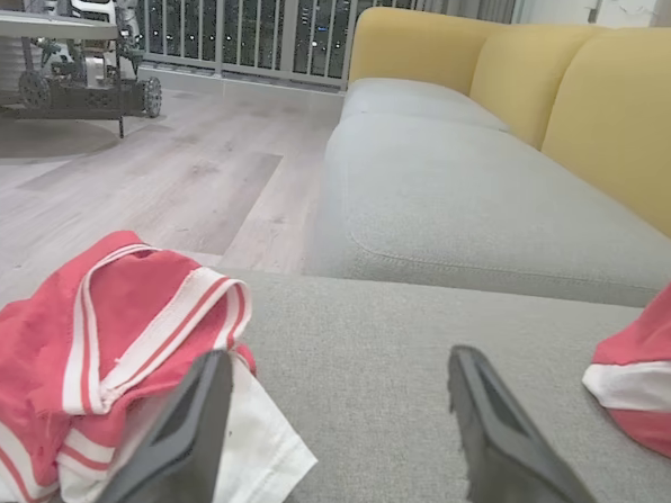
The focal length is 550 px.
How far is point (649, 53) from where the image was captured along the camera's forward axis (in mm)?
1225

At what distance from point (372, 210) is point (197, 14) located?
3726 mm

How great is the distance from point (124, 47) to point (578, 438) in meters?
3.081

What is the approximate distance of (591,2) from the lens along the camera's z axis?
2370mm

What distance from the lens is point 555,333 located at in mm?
445

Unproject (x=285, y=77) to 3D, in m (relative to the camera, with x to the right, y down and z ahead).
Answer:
(-0.360, -1.251, 4.138)

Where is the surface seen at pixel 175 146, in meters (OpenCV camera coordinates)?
(-0.720, -0.467, 2.541)

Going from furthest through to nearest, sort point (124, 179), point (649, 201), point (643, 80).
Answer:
point (124, 179), point (643, 80), point (649, 201)

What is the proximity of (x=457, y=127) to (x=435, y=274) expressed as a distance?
95.0 centimetres

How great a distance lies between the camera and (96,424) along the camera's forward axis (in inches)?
9.14

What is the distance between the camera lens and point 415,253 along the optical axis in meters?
0.710

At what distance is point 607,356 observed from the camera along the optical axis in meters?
0.361

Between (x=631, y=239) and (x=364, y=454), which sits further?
(x=631, y=239)

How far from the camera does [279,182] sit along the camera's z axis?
7.187 feet

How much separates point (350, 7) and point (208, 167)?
2.211 meters

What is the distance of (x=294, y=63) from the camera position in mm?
4110

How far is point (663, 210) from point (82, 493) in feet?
3.516

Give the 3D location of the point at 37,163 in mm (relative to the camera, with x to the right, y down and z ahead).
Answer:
(-1087, -320, 2044)

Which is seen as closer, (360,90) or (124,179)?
(124,179)

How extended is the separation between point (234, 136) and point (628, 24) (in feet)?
5.875

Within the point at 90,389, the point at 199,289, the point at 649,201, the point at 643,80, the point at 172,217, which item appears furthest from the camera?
the point at 172,217

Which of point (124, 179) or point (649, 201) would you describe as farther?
point (124, 179)

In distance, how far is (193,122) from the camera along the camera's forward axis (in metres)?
3.073
